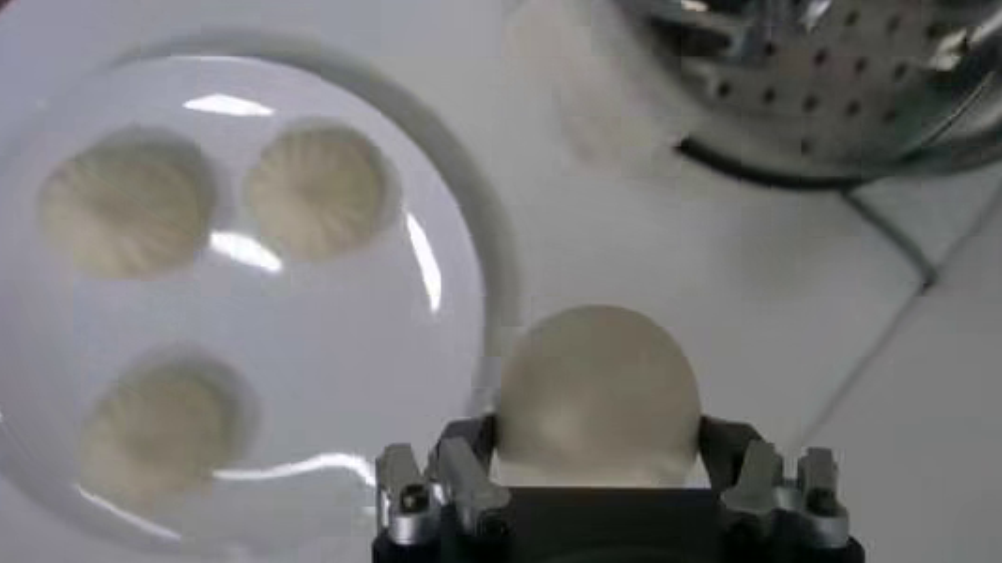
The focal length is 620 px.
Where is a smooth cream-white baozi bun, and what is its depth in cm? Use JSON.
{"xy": [318, 179], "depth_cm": 38.0}
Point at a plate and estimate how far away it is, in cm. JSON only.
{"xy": [342, 340], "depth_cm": 42.0}
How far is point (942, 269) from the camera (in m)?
0.506
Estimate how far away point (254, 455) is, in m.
0.415
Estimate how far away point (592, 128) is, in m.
0.255
